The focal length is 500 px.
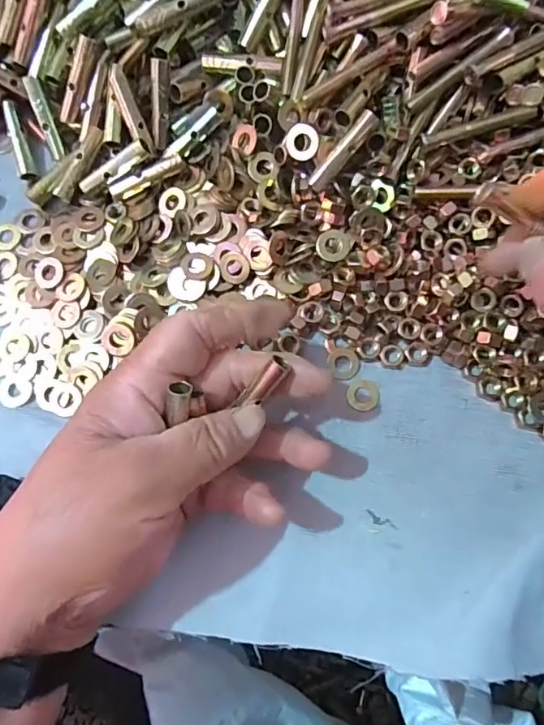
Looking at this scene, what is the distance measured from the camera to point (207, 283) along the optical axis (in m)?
0.263

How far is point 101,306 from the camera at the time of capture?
0.261 metres

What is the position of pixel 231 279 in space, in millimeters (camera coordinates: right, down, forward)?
(-21, -44, 263)

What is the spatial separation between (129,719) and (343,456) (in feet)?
0.740

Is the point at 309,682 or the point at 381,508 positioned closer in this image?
the point at 381,508

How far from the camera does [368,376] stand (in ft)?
0.861

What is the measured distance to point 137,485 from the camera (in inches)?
6.82

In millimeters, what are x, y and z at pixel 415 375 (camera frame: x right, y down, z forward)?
(75, 7, 263)

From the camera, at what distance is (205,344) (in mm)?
210

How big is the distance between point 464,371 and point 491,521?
0.075 meters

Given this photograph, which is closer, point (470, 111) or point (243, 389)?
point (243, 389)

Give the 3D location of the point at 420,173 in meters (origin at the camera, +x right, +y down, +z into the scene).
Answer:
(0.077, -0.098, 0.260)

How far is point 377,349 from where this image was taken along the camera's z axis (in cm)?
26.2

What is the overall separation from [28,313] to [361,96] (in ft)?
0.669

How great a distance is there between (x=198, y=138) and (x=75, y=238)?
3.40 inches

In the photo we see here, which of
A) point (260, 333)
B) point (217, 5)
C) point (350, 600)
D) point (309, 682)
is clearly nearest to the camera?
point (260, 333)

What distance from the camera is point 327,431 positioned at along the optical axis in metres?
0.256

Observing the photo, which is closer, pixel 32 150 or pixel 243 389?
pixel 243 389

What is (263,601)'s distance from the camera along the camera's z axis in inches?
9.44

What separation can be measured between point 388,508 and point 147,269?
174 mm

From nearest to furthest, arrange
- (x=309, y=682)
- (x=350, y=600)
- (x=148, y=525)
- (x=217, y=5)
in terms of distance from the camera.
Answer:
(x=148, y=525) → (x=350, y=600) → (x=217, y=5) → (x=309, y=682)

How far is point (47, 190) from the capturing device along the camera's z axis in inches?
10.90

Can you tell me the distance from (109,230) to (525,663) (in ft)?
0.970
